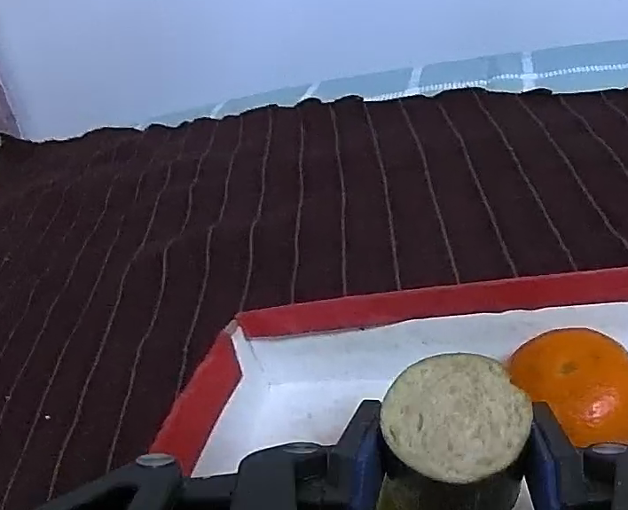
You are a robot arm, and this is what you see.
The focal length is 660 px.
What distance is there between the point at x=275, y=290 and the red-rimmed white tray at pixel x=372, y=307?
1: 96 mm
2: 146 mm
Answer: 1
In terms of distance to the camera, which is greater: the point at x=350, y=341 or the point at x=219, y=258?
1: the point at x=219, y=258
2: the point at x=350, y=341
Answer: 1
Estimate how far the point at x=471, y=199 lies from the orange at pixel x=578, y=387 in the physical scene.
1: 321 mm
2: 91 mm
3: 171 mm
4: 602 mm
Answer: 3
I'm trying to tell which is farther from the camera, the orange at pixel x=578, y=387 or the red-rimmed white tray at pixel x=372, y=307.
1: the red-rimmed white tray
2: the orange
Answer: 1
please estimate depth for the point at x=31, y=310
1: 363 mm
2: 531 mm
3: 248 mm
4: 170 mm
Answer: 1
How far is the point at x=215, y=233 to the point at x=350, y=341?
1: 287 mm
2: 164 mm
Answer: 2
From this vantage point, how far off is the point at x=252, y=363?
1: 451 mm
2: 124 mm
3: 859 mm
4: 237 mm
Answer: 4
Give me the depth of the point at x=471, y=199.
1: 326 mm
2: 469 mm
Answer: 1
